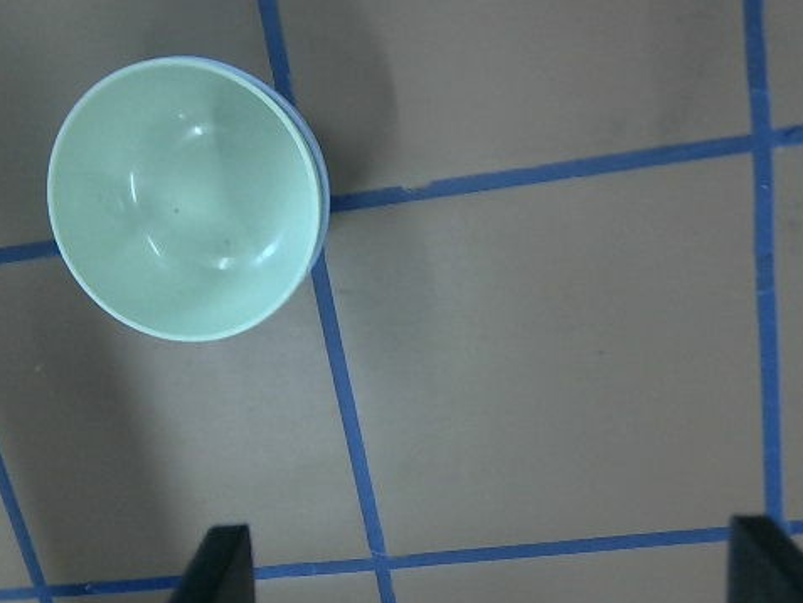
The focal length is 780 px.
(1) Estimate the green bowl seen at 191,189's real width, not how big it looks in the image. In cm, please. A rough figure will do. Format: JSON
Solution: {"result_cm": 13}
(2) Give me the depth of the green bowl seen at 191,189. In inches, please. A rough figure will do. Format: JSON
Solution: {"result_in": 17}
